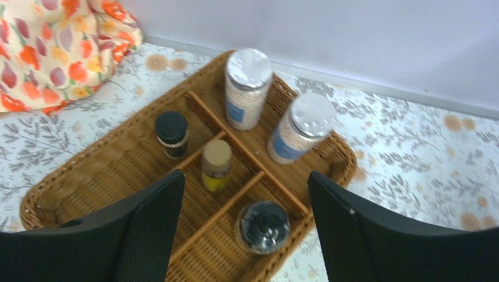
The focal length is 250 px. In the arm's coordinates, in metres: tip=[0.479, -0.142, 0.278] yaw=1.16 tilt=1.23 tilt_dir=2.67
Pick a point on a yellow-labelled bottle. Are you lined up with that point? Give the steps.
Yellow-labelled bottle: at (217, 152)
Going straight down, the gripper lands at: (224, 210)
Gap right in the picture ≈ -0.015 m
Gap up in the picture ≈ 0.049 m
Picture right, in the arm's axes = (cos(yaw), sin(yaw)) = (cos(1.16), sin(1.16)) = (0.399, 0.917)
Picture up, in the arm's axes = (-sin(yaw), cos(yaw)) = (-0.917, 0.399)
Move = gap right · picture right + gap up · picture up = -0.015 · (0.399, 0.917) + 0.049 · (-0.917, 0.399) = (-0.051, 0.006) m
Goal = tip + move = (0.479, -0.142) + (-0.051, 0.006) = (0.428, -0.136) m
Length of the move = √((-0.051)² + 0.006²) = 0.051 m
Lined up (within 0.02 m)? 0.051 ≥ 0.02, so no
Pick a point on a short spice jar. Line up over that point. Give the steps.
Short spice jar: at (248, 67)
Going straight down, the gripper lands at: (224, 210)
Gap right in the picture ≈ 0.017 m
Gap up in the picture ≈ 0.160 m
Picture right, in the arm's axes = (cos(yaw), sin(yaw)) = (cos(1.16), sin(1.16)) = (0.399, 0.917)
Picture up, in the arm's axes = (-sin(yaw), cos(yaw)) = (-0.917, 0.399)
Move = gap right · picture right + gap up · picture up = 0.017 · (0.399, 0.917) + 0.160 · (-0.917, 0.399) = (-0.140, 0.079) m
Goal = tip + move = (0.479, -0.142) + (-0.140, 0.079) = (0.339, -0.063) m
Length of the move = √((-0.140)² + 0.079²) = 0.161 m
Lined up before moving (within 0.02 m)? 0.161 ≥ 0.02, so no
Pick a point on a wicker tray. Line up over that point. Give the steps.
Wicker tray: at (123, 163)
Going straight down, the gripper lands at: (224, 210)
Gap right in the picture ≈ -0.157 m
Gap up in the picture ≈ 0.073 m
Picture right, in the arm's axes = (cos(yaw), sin(yaw)) = (cos(1.16), sin(1.16)) = (0.399, 0.917)
Picture up, in the arm's axes = (-sin(yaw), cos(yaw)) = (-0.917, 0.399)
Move = gap right · picture right + gap up · picture up = -0.157 · (0.399, 0.917) + 0.073 · (-0.917, 0.399) = (-0.130, -0.115) m
Goal = tip + move = (0.479, -0.142) + (-0.130, -0.115) = (0.349, -0.257) m
Length of the move = √((-0.130)² + (-0.115)²) = 0.174 m
Lined up before moving (within 0.02 m)? 0.174 ≥ 0.02, so no
